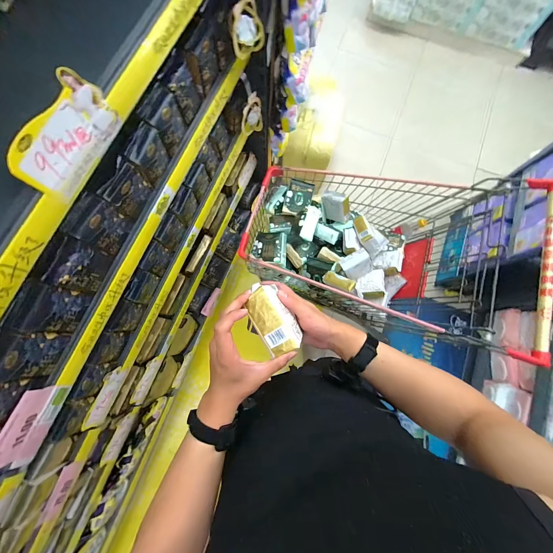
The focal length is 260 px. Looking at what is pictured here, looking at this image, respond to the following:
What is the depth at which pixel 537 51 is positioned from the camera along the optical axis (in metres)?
1.567

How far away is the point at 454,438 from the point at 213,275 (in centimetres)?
107.7

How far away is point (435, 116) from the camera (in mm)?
1732

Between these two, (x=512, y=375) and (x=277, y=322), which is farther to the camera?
(x=512, y=375)

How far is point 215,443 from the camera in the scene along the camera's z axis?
1.196 feet

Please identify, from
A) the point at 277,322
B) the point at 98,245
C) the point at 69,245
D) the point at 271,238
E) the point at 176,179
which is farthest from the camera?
the point at 271,238

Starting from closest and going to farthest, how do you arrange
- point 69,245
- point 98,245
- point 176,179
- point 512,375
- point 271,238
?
point 69,245 < point 98,245 < point 176,179 < point 271,238 < point 512,375

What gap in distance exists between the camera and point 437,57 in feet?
5.577

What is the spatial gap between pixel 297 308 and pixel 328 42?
2343 millimetres

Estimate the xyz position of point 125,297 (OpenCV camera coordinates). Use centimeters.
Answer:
(-40.3, 5.7, 69.8)

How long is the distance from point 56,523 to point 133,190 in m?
0.937

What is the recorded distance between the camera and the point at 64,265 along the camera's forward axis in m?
0.477

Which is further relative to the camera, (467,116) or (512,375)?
(467,116)

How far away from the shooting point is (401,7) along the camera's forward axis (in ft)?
5.285

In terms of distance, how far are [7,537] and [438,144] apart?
2482 millimetres

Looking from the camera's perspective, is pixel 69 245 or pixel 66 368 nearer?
pixel 69 245

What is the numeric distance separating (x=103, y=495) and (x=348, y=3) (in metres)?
2.928

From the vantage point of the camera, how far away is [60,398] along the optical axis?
55.9 centimetres

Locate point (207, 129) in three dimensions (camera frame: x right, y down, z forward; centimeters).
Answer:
(-18.7, -39.8, 70.8)

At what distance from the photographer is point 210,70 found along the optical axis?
2.134ft

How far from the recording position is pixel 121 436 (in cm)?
93.1

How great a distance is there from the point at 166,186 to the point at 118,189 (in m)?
0.144

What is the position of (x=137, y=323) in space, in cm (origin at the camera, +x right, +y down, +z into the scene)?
(-41.4, 14.0, 78.1)
